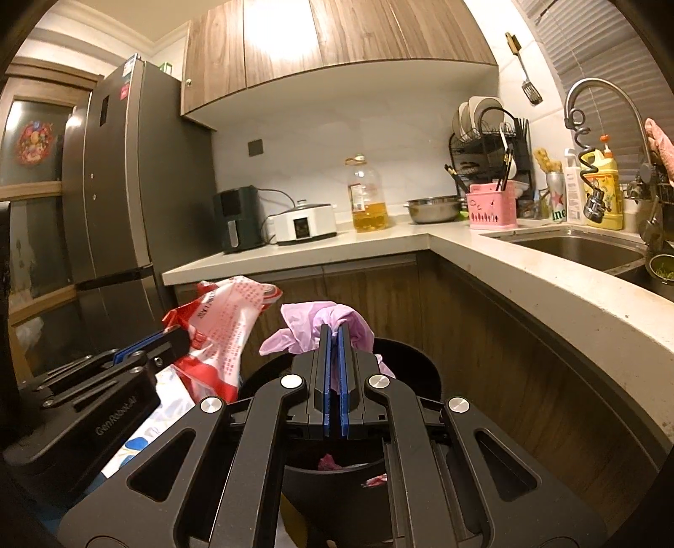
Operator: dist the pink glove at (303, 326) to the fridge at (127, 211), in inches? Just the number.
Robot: 37.3
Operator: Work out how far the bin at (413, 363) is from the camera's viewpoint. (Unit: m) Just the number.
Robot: 0.292
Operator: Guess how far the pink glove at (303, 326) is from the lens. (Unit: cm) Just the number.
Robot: 13.1
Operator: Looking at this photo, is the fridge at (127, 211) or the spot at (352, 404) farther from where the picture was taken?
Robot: fridge at (127, 211)
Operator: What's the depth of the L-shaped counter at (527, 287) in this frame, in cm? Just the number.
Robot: 23.5
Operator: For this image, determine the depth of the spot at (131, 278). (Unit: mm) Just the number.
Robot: 741
